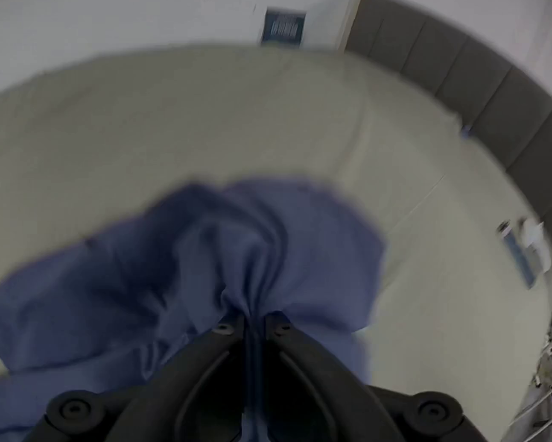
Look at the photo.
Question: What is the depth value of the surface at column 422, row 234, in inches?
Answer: Close to 7.9 inches.

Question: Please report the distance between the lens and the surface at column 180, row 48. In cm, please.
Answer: The camera is 29.1 centimetres from the surface at column 180, row 48.

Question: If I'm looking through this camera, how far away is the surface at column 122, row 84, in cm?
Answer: I'd estimate 22.5 centimetres.

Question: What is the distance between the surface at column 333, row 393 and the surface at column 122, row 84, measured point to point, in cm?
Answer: It comes to 34.0 centimetres.

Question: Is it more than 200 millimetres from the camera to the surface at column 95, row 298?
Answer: no

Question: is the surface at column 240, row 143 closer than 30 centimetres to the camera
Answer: yes

